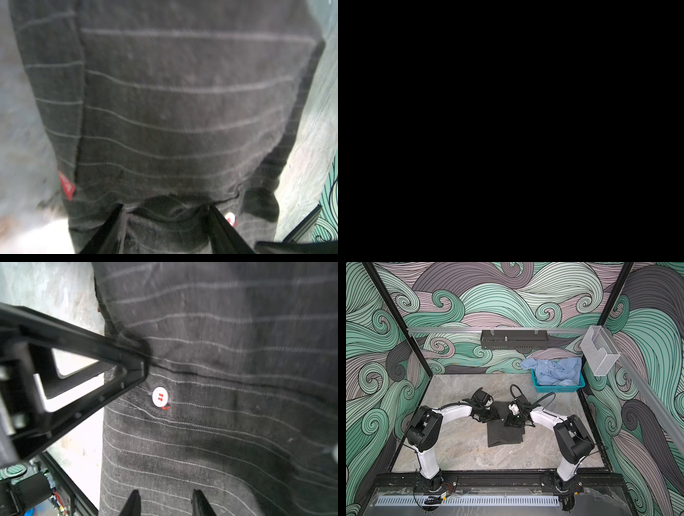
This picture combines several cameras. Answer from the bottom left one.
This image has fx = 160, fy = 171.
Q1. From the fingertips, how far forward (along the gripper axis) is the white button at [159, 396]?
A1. 45 mm

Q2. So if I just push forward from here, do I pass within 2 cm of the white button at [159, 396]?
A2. no

